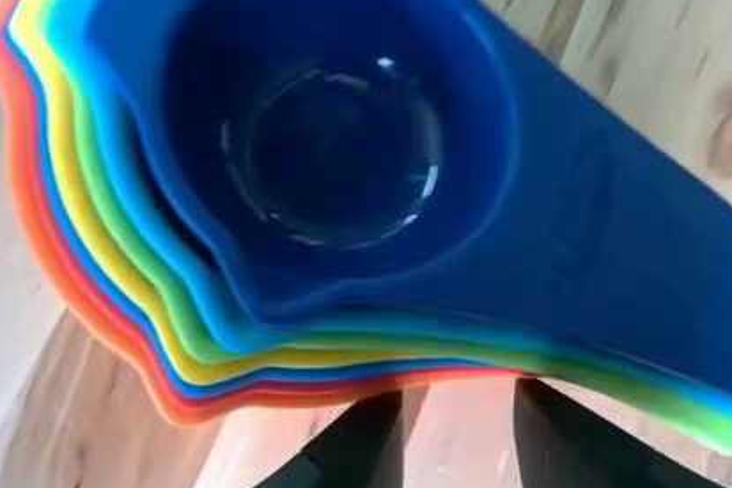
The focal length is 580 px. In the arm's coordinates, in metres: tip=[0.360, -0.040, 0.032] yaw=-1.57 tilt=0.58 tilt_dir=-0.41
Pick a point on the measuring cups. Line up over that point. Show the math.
Measuring cups: at (339, 178)
Spot straight below the gripper: (411, 408)
Error right in the picture ~ -0.025 m
Error up in the picture ~ 0.046 m
Picture right, in the arm's axes = (cos(yaw), sin(yaw)) = (cos(-1.57), sin(-1.57)) = (0.001, -1.000)
Picture up, in the arm's axes = (-sin(yaw), cos(yaw)) = (1.000, 0.001)
Move = error right * picture right + error up * picture up = -0.025 * (0.001, -1.000) + 0.046 * (1.000, 0.001) = (0.046, 0.025) m
Target = tip + move = (0.360, -0.040) + (0.046, 0.025) = (0.406, -0.015) m
Length of the move = sqrt(0.046**2 + 0.025**2) = 0.052 m
Lined up to begin with (within 0.02 m)? 0.052 >= 0.02, so no
